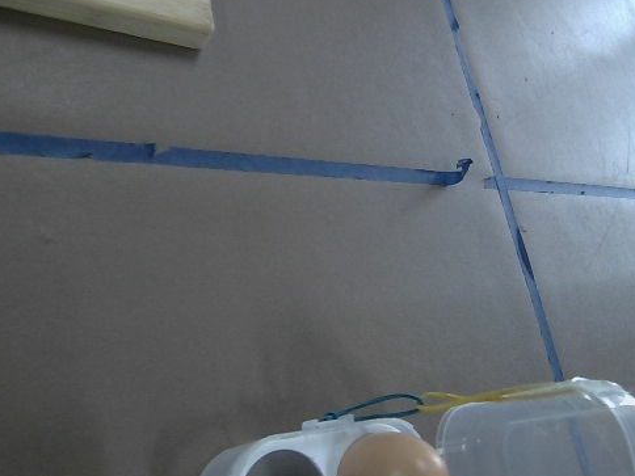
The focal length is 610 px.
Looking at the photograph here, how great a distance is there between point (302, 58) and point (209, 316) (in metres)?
0.179

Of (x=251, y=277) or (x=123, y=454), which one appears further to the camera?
(x=251, y=277)

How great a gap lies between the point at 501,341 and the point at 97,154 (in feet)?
0.873

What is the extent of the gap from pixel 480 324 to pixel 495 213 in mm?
92

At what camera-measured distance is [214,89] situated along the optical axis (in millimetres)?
324

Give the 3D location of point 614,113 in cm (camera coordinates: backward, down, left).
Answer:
(-61.6, -12.6, -30.0)

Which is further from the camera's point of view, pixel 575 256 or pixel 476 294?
pixel 575 256

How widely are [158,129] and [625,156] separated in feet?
1.583

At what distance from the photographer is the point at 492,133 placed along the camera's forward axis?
1.541 ft

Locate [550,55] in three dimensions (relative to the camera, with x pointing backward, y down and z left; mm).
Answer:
(-573, -170, -217)

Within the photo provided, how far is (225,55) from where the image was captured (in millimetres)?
337

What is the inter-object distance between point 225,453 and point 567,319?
0.295m

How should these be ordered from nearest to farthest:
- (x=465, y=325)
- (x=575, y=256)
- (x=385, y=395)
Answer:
(x=385, y=395) → (x=465, y=325) → (x=575, y=256)

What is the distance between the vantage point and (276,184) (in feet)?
1.070

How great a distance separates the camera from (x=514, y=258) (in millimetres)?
430

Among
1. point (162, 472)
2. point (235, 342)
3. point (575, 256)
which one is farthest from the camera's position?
point (575, 256)

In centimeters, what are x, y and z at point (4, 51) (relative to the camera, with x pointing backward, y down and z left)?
(-26.4, -8.0, 13.4)

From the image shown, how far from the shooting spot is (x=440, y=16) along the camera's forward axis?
0.483 m

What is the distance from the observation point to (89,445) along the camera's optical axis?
228 millimetres

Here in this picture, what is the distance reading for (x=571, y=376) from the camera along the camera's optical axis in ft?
1.375

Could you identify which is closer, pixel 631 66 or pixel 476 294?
pixel 476 294

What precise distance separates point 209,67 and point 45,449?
0.667 feet

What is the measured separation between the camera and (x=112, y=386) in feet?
0.789
